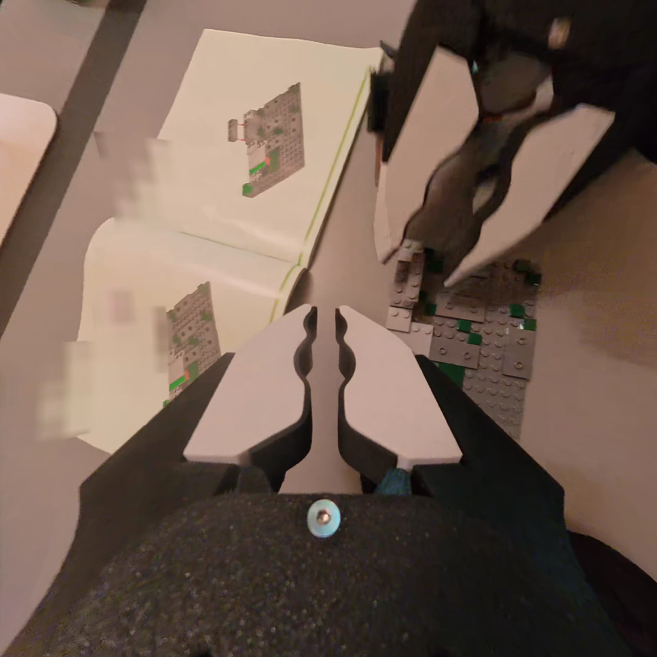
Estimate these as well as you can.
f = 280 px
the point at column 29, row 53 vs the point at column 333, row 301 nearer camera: The point at column 333, row 301
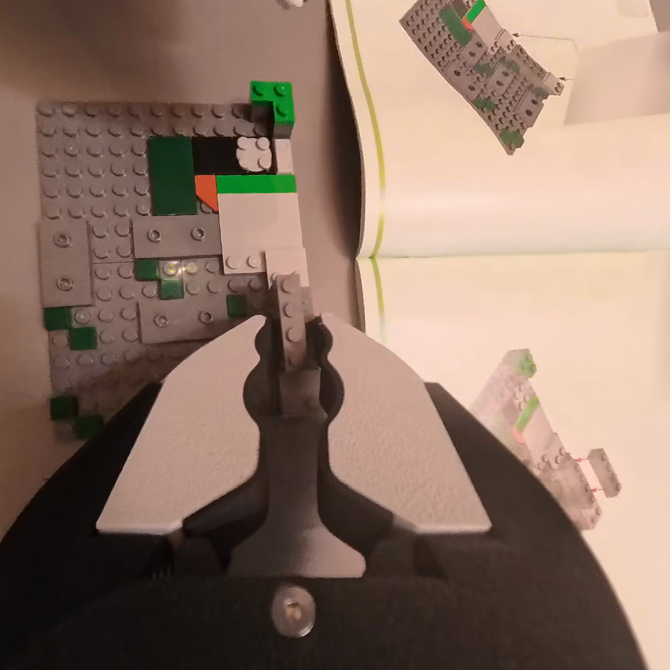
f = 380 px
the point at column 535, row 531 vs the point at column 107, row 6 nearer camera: The point at column 535, row 531
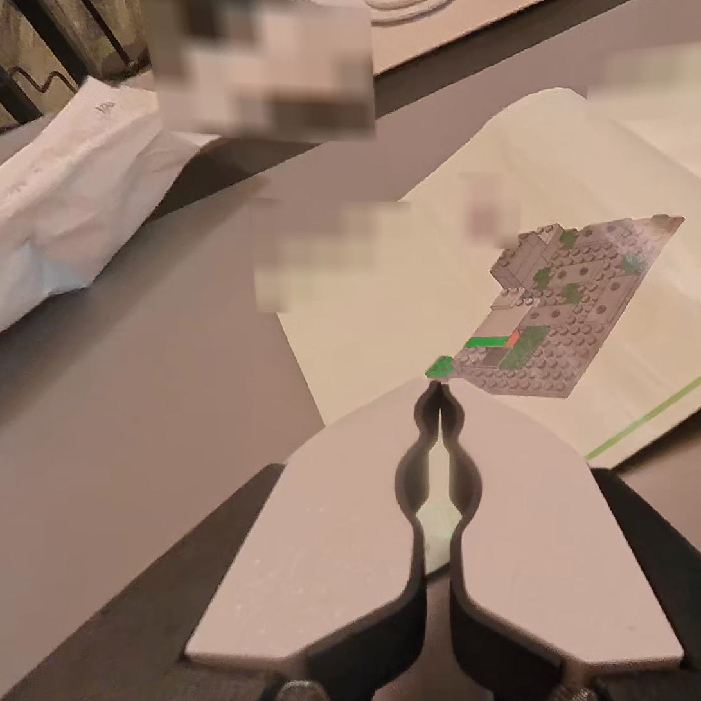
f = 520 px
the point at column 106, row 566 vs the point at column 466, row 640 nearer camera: The point at column 466, row 640
